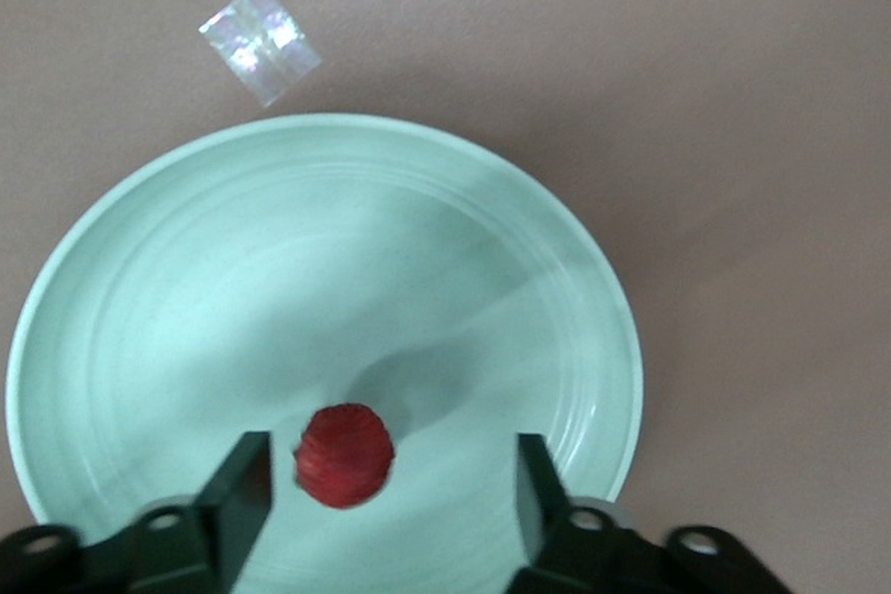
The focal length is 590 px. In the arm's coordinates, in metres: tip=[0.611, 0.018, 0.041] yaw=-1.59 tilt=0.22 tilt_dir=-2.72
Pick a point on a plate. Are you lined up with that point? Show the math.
Plate: pixel (138, 322)
Spot straight below the gripper: (389, 378)
Gap right in the picture ≈ -0.081 m
Gap up in the picture ≈ 0.027 m
Picture right, in the arm's axes = (cos(yaw), sin(yaw)) = (cos(-1.59), sin(-1.59)) = (-0.019, -1.000)
Picture up, in the arm's axes = (-sin(yaw), cos(yaw)) = (1.000, -0.019)
Move = gap right × picture right + gap up × picture up = -0.081 × (-0.019, -1.000) + 0.027 × (1.000, -0.019) = (0.029, 0.080) m
Goal = tip + move = (0.611, 0.018) + (0.029, 0.080) = (0.640, 0.098) m
Length of the move = √(0.029² + 0.080²) = 0.085 m
Lined up (within 0.02 m)? 0.085 ≥ 0.02, so no
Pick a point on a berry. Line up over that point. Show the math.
Berry: pixel (344, 453)
Spot straight below the gripper: (389, 378)
Gap right in the picture ≈ -0.015 m
Gap up in the picture ≈ -0.012 m
Picture right, in the arm's axes = (cos(yaw), sin(yaw)) = (cos(-1.59), sin(-1.59)) = (-0.019, -1.000)
Picture up, in the arm's axes = (-sin(yaw), cos(yaw)) = (1.000, -0.019)
Move = gap right × picture right + gap up × picture up = -0.015 × (-0.019, -1.000) + (-0.012) × (1.000, -0.019) = (-0.012, 0.015) m
Goal = tip + move = (0.611, 0.018) + (-0.012, 0.015) = (0.599, 0.033) m
Length of the move = √((-0.012)² + 0.015²) = 0.019 m
Already lined up (within 0.02 m)? 0.019 < 0.02, so yes
